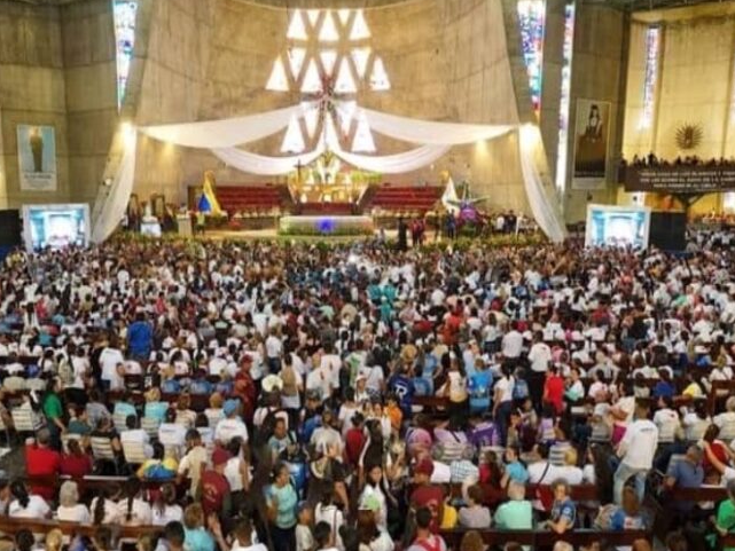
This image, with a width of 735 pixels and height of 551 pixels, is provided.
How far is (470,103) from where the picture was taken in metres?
26.9

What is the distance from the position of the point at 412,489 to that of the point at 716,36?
33.8m

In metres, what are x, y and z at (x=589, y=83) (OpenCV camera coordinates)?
(9.45, -8.22, 30.04)

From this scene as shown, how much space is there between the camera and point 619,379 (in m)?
8.03

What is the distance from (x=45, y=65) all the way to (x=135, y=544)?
28026 mm

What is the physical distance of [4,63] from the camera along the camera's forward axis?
26.8 meters

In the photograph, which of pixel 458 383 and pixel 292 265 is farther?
pixel 292 265

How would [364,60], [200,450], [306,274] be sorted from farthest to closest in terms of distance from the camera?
[364,60] > [306,274] > [200,450]

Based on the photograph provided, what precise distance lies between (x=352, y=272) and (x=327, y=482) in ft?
31.8

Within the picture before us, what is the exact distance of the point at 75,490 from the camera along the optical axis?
4779mm

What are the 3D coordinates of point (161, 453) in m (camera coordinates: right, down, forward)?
(-1.97, 1.69, 6.38)

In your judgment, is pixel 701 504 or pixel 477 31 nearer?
pixel 701 504

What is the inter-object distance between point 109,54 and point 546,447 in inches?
1063

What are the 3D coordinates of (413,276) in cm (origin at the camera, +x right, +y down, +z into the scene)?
(90, 3, 1378)

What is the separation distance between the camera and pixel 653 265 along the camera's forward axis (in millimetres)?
15441

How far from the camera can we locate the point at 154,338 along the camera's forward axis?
9.76 meters

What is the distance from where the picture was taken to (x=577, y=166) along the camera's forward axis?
3022cm

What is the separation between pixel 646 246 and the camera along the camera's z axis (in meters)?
19.0

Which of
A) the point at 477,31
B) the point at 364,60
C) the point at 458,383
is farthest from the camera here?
the point at 364,60

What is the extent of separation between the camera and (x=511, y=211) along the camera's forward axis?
85.2 ft

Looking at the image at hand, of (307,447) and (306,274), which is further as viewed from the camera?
(306,274)

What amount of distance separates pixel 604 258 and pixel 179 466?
43.5ft

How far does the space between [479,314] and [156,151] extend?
1835 centimetres
